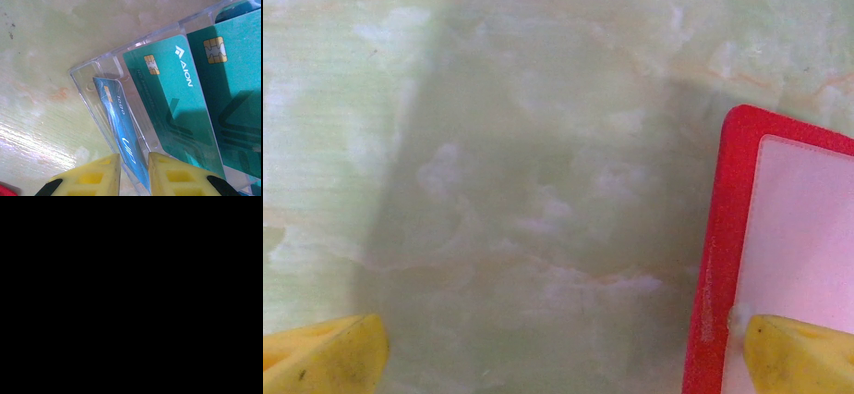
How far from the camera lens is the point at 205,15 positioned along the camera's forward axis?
0.465 feet

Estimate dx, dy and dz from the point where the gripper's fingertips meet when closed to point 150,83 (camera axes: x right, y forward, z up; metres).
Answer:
(0.009, 0.003, 0.045)

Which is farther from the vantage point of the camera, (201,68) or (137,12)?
(137,12)

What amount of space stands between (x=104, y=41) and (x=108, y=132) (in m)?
0.078

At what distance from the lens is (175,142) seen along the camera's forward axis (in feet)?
0.349

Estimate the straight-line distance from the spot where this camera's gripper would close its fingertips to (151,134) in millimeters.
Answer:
65

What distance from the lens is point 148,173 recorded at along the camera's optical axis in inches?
3.61

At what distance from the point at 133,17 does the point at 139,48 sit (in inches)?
2.08

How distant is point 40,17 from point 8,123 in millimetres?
82

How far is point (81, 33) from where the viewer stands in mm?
119

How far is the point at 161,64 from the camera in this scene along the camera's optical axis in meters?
0.078

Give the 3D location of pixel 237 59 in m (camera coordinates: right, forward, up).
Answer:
(0.043, 0.064, 0.016)

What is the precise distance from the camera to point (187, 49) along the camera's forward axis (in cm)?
6.1

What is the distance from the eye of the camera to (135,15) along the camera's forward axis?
12.6 centimetres

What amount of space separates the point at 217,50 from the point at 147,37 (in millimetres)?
74

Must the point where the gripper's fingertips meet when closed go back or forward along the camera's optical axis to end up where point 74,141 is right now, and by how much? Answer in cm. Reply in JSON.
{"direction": "forward", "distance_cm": 4.3}

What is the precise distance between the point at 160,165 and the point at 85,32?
0.104 m

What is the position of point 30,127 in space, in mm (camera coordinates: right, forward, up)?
(-80, 124, -23)

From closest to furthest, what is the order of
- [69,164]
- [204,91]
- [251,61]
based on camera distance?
[251,61]
[204,91]
[69,164]

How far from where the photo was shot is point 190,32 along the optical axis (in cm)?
14.1

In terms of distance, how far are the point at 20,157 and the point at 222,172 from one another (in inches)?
5.70

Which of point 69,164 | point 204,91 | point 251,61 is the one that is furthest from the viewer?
point 69,164

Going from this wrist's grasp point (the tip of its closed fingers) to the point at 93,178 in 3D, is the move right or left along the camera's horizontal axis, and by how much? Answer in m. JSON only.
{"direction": "left", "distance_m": 0.020}

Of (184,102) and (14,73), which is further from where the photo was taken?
(14,73)

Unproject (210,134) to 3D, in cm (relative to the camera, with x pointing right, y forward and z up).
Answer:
(3.7, 7.5, -1.7)

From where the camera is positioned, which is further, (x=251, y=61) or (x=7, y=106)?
(x=7, y=106)

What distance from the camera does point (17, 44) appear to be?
0.109 metres
